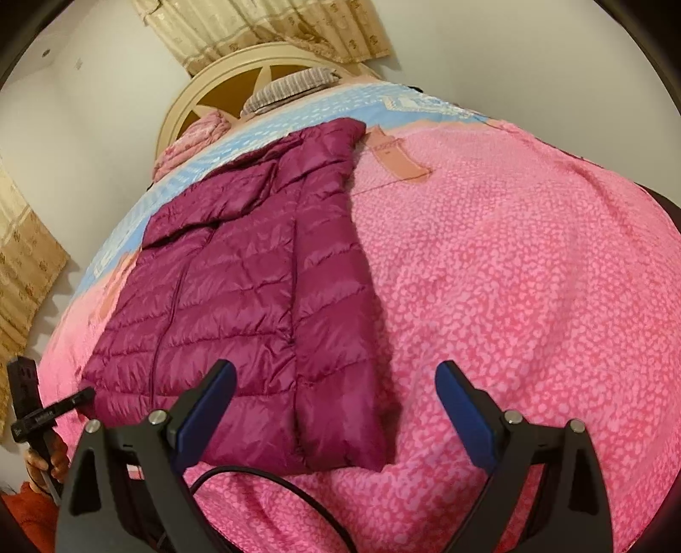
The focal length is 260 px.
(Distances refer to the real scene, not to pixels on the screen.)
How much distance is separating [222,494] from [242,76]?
2032 mm

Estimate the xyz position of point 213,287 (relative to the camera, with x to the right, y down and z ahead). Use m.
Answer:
(-0.118, -0.003, 0.238)

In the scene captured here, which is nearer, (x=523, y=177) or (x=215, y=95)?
(x=523, y=177)

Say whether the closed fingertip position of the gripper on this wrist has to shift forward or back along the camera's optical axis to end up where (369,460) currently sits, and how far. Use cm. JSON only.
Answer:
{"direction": "back", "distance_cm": 2.4}

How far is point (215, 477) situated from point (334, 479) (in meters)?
0.106

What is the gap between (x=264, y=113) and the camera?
48.72 inches

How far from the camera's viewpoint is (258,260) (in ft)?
0.784

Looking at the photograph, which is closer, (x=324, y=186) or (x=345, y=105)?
(x=324, y=186)

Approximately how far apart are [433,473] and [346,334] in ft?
0.301

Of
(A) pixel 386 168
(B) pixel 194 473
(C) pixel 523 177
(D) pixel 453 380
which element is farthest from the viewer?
(A) pixel 386 168

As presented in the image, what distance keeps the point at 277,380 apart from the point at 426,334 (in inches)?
3.85

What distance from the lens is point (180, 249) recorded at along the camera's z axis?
0.332 m

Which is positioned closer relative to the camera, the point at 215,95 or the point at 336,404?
the point at 336,404

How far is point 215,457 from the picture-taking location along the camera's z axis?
0.146 metres

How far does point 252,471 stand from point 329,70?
5.871 ft

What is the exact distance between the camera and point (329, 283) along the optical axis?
0.184 m

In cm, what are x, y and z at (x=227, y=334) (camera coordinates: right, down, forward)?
(-8.5, 3.6, 19.8)

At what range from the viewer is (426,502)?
0.263ft

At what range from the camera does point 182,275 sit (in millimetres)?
274

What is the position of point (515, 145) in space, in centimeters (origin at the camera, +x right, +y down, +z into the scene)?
(25.8, -20.6, 26.4)

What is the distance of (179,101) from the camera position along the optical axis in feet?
4.242

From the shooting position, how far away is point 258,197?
33.6cm

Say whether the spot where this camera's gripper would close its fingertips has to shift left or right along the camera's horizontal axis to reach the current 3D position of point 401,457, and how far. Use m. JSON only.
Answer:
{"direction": "right", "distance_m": 0.031}

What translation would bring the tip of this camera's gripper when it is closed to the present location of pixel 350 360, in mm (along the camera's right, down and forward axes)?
(8, 2, 13)

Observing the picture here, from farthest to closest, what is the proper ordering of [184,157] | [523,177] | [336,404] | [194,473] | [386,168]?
[184,157] > [386,168] > [523,177] > [194,473] > [336,404]

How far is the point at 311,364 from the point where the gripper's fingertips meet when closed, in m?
0.030

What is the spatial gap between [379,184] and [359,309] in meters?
0.180
